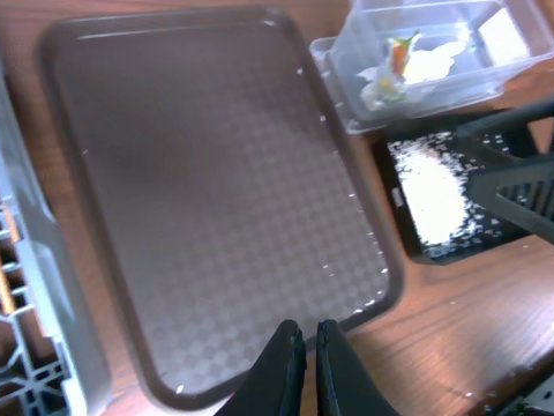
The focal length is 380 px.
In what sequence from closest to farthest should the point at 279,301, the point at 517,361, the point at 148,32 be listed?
the point at 279,301 < the point at 148,32 < the point at 517,361

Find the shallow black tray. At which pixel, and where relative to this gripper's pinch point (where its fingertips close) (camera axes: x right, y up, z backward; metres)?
[454,247], offset (0.229, -0.019, -0.385)

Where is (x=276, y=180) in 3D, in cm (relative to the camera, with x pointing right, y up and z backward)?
(0.0, 3.1, -42.9)

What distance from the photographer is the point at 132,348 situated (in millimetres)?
341

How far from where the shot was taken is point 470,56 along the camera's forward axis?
586 millimetres

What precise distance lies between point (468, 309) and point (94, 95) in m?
0.500

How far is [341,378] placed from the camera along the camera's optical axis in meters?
0.065

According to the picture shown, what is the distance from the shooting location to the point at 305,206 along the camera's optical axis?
0.432m

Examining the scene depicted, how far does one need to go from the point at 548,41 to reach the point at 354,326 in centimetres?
50.4

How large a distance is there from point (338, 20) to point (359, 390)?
0.558 metres

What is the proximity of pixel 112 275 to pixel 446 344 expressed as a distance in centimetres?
38.0

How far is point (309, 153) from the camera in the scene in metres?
0.452

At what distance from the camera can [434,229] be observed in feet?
1.561

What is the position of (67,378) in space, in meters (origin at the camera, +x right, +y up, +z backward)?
(-0.131, -0.107, -0.243)

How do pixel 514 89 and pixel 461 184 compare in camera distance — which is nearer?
pixel 461 184

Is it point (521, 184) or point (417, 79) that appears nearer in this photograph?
point (521, 184)

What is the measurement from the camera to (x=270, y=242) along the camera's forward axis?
0.408 meters

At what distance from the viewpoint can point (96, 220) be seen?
1.188 ft

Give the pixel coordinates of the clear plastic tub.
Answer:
[515, 46]
